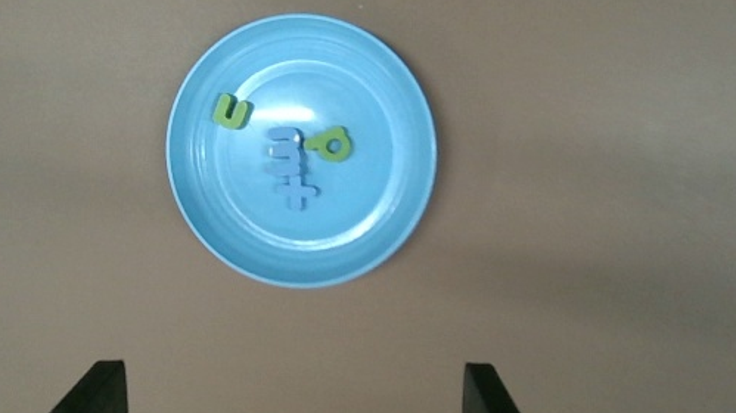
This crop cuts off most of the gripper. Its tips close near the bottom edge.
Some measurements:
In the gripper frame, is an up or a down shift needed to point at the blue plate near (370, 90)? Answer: up
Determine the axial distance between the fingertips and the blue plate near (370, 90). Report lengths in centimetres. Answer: approx. 26.8 cm
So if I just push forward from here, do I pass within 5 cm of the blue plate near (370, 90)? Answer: no
